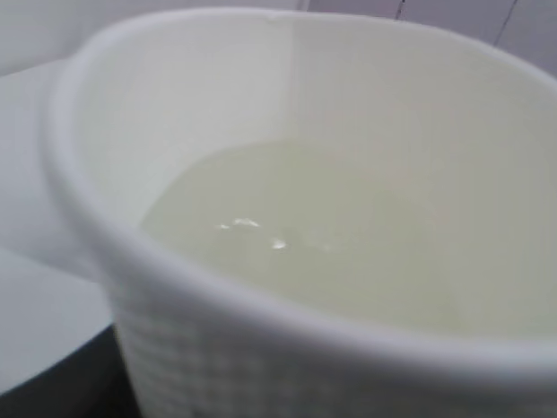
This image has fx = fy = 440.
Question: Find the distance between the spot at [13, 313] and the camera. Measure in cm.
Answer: Its depth is about 23.8 cm.

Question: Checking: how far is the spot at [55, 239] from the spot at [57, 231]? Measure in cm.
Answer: 0.8 cm

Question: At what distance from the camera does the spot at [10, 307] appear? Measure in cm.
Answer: The depth is 24.1 cm.

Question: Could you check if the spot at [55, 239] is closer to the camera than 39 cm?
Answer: Yes.

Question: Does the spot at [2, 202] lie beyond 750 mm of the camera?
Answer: No.

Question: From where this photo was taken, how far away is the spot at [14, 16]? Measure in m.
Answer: Maybe 0.460 m.

